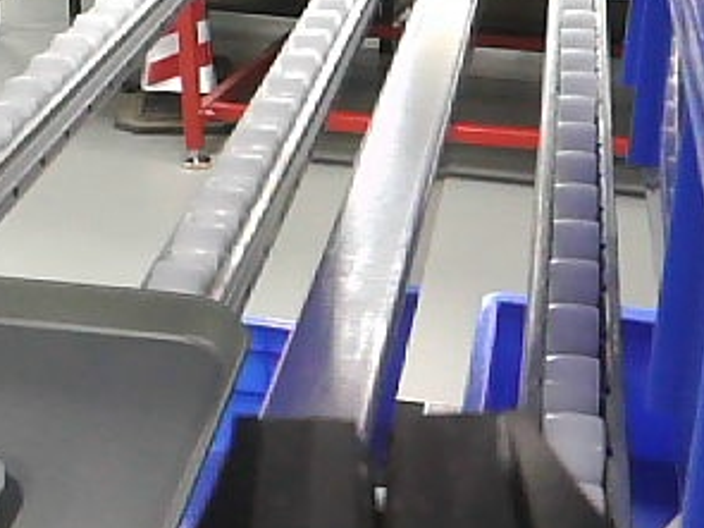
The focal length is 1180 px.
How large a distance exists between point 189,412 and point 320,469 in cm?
30.3

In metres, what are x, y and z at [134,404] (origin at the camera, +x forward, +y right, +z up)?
(0.407, -0.074, -0.047)

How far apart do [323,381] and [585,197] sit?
24.1cm

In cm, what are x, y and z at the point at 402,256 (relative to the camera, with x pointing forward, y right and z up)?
(49.2, 2.1, 0.3)

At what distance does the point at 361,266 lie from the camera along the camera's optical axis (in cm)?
48.1

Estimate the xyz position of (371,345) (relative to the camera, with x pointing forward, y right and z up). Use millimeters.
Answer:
(431, 7, -29)

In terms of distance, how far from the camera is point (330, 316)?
44.8 cm

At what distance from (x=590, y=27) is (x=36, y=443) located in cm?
55.2

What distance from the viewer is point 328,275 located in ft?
1.57

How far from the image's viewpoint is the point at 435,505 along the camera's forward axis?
0.10 metres

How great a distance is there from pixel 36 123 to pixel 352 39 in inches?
9.04

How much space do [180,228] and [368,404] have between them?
183mm

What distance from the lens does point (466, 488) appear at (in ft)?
0.33

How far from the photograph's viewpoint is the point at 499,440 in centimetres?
10.7

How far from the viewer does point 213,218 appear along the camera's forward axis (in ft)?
1.85

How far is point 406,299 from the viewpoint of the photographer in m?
0.48

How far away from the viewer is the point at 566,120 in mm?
695
